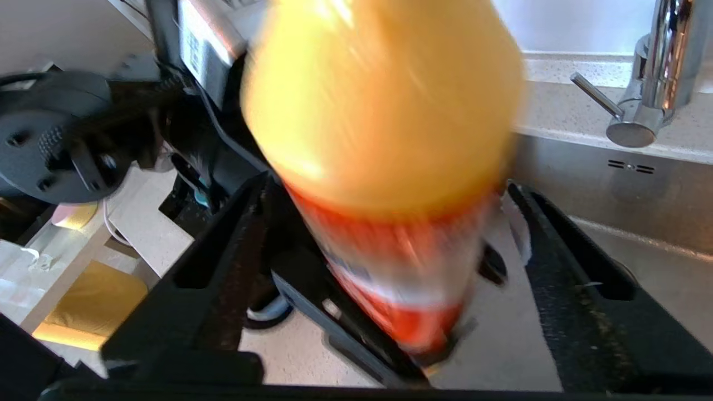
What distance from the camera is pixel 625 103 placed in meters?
0.375

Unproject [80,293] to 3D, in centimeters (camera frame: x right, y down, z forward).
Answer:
(-137.9, 46.6, 179.9)

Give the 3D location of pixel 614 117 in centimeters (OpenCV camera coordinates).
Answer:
(27.8, -8.9, 37.9)

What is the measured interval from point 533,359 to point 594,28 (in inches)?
18.01

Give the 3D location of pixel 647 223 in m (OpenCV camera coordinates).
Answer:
(0.425, 0.032, 0.514)

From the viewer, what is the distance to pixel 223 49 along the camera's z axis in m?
0.160

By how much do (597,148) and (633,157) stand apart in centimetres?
4.0

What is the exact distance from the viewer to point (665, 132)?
41.3 centimetres

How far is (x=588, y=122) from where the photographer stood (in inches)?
18.20

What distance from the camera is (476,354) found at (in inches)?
22.59

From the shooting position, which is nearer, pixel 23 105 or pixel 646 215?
pixel 23 105

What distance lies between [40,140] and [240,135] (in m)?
0.103

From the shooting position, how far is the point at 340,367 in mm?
459

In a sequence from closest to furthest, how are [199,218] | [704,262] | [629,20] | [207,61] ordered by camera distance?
1. [207,61]
2. [629,20]
3. [704,262]
4. [199,218]

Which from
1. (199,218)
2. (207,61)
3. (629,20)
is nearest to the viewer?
(207,61)

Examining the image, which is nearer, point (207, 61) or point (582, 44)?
point (207, 61)

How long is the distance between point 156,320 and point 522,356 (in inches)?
23.54

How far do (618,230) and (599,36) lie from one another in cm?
30.7

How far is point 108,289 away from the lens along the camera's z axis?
1937 mm

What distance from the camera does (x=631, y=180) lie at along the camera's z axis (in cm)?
46.9

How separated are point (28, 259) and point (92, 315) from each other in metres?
0.906

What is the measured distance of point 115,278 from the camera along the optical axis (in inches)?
79.50

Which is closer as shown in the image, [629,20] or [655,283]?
[629,20]
